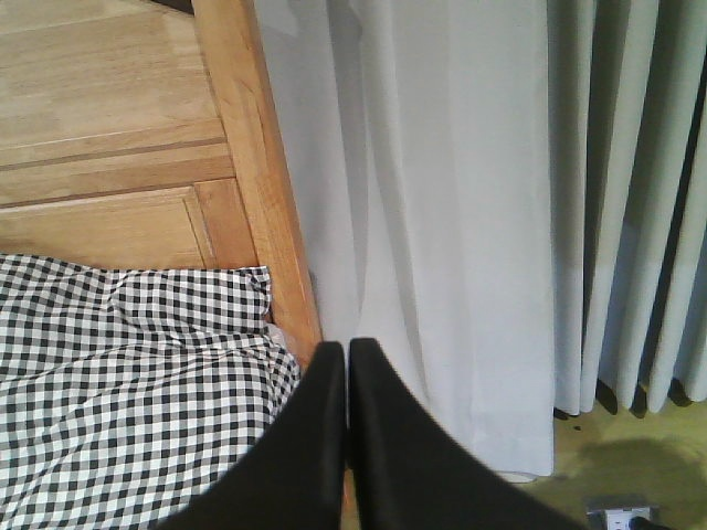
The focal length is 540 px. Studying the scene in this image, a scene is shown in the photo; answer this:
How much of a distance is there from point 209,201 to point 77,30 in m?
0.27

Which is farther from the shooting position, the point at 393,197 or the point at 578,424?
the point at 578,424

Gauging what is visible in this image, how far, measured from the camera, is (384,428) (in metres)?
0.08

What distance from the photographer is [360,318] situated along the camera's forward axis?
97.5 centimetres

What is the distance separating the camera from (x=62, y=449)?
0.66 meters

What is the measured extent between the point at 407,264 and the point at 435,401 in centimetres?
26.9

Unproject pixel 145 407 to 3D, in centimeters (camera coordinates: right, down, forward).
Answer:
(-23.9, 20.4, 67.6)

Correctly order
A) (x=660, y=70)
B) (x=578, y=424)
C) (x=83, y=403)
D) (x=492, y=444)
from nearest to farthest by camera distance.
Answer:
(x=83, y=403), (x=660, y=70), (x=492, y=444), (x=578, y=424)

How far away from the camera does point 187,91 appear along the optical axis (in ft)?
2.37

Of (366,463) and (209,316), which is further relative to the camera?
(209,316)

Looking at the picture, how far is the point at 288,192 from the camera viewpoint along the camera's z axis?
2.652ft

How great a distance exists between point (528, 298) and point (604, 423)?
1.668 feet

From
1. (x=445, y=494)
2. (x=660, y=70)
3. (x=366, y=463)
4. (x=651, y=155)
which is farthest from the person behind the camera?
(x=651, y=155)

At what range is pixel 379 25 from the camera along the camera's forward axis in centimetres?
73.6

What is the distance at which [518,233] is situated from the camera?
2.895ft

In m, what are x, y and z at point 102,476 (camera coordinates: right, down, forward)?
(-0.271, 0.268, 0.630)

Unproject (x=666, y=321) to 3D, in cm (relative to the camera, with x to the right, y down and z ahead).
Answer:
(63.6, 15.7, 107.8)

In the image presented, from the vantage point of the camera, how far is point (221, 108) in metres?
0.72

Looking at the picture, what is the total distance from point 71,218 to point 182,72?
11.46 inches

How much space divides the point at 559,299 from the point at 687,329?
12.79 inches

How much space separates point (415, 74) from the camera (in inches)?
30.45

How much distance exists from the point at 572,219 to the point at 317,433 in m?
0.99

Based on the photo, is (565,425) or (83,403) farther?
(565,425)
